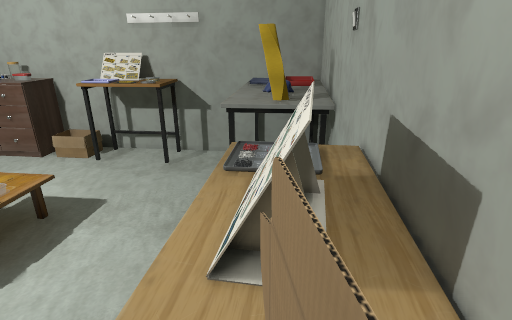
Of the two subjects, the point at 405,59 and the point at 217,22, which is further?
the point at 217,22

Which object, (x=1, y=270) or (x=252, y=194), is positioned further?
(x=1, y=270)

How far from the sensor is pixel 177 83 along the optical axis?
339.4cm

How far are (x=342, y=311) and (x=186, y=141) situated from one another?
3.611 meters

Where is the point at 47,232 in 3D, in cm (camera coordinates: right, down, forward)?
(-136.5, 47.4, 207.0)

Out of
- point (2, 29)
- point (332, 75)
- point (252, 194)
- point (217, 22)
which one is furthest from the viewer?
point (2, 29)

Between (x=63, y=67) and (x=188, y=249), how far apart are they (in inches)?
146.60

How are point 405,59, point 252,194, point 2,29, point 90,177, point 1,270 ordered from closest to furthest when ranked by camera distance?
point 252,194 → point 405,59 → point 1,270 → point 90,177 → point 2,29

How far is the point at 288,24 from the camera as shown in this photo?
305.8cm

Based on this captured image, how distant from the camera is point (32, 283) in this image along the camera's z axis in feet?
5.347

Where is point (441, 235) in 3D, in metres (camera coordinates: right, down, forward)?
(0.302, 0.123, 0.516)

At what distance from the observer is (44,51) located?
3453 mm

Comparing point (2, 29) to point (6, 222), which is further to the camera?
point (2, 29)

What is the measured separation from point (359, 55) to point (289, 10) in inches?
80.09

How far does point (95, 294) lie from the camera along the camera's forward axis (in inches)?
61.21

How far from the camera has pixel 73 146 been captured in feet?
11.014

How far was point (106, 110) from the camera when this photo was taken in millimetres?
3604

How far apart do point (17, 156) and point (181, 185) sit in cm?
213.0

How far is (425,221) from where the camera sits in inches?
22.80

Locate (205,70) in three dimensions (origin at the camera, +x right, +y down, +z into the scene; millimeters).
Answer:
(-528, -936, 3309)

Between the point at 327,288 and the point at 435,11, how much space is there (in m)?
0.621

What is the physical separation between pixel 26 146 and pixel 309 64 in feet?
10.202

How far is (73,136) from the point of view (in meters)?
3.333
